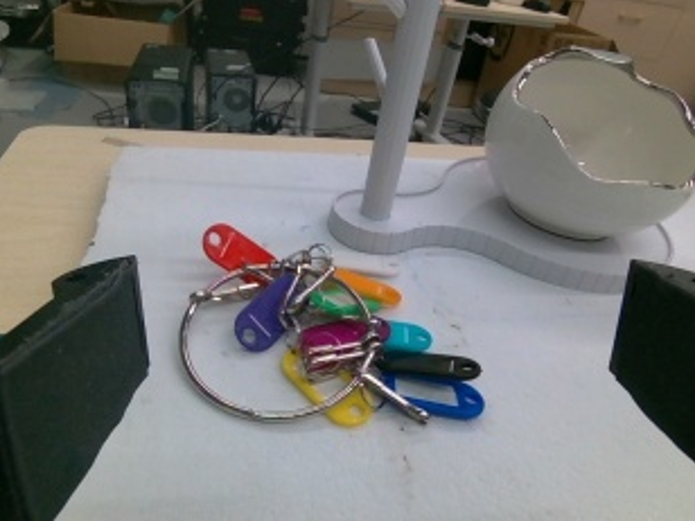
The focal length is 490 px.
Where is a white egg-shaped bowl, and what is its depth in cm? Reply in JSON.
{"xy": [599, 149], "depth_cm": 37.1}
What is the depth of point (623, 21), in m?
2.424
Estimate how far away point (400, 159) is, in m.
0.298
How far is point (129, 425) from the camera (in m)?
0.190
